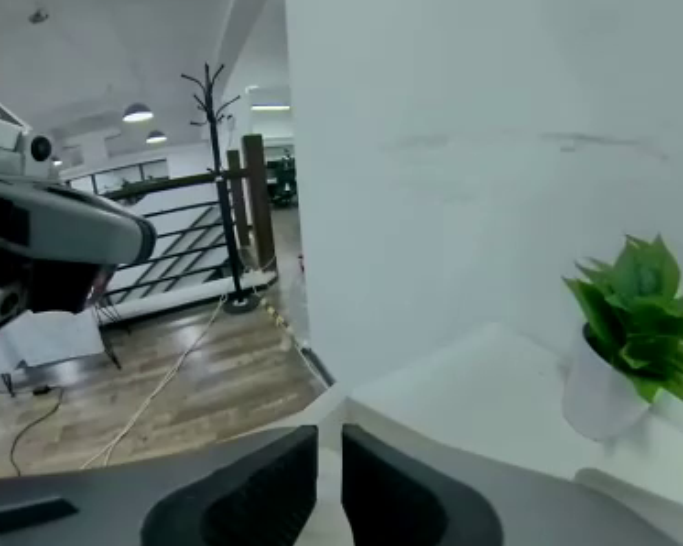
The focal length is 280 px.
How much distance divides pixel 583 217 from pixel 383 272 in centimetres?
48.1

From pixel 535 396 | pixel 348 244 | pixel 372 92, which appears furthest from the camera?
pixel 348 244

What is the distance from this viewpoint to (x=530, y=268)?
1.221 ft

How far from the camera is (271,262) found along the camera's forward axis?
267.9 cm

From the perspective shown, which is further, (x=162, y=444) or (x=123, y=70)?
(x=123, y=70)

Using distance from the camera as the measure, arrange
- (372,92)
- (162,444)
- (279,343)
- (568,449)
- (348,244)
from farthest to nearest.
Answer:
1. (279,343)
2. (162,444)
3. (348,244)
4. (372,92)
5. (568,449)

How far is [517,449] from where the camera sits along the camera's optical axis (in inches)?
8.86

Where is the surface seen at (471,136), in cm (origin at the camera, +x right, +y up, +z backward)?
(21.5, 22.7, -41.5)

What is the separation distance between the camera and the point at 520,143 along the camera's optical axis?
345 millimetres

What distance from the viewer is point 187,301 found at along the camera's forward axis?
2153mm

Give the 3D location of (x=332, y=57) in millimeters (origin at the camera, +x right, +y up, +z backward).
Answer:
(-22, 634, -707)

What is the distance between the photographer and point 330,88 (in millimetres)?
759

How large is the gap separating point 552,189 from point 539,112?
0.107 meters

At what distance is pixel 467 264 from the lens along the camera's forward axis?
0.479m

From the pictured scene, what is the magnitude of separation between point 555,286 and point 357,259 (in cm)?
55.3

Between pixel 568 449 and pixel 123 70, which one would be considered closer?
pixel 568 449

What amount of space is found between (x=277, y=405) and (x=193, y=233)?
2029 mm

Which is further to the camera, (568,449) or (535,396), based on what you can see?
(535,396)

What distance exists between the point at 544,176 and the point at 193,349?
6.362 ft

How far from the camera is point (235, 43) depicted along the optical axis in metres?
1.938

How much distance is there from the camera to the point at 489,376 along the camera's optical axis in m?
0.325

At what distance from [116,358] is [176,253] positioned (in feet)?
4.089

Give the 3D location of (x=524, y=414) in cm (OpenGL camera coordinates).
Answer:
(21.3, -16.0, -26.3)
